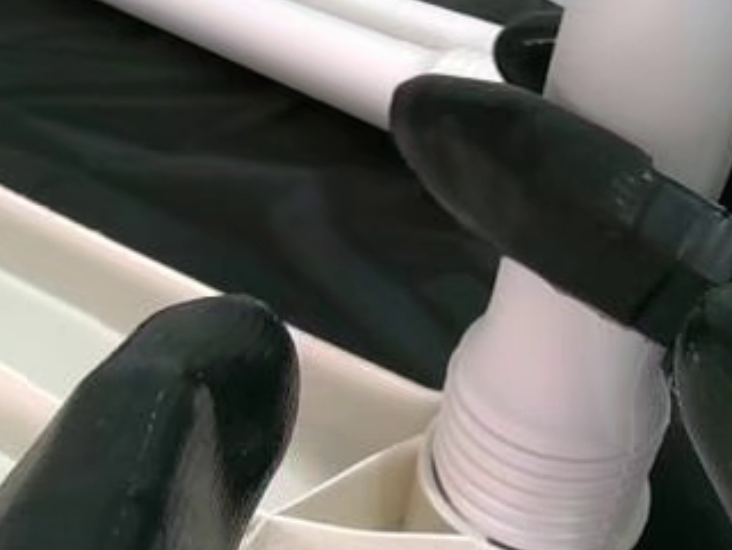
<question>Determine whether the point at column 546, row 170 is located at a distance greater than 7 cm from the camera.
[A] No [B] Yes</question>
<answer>[B] Yes</answer>
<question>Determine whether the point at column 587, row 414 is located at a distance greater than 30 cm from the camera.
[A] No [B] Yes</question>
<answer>[A] No</answer>
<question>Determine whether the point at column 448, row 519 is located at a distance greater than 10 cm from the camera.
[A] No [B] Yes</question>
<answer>[B] Yes</answer>
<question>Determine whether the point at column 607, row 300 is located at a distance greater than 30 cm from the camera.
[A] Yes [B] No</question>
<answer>[B] No</answer>
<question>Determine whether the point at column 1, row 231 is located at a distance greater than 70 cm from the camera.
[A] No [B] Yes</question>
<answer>[A] No</answer>
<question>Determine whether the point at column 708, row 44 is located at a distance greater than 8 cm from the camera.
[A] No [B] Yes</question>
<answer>[B] Yes</answer>
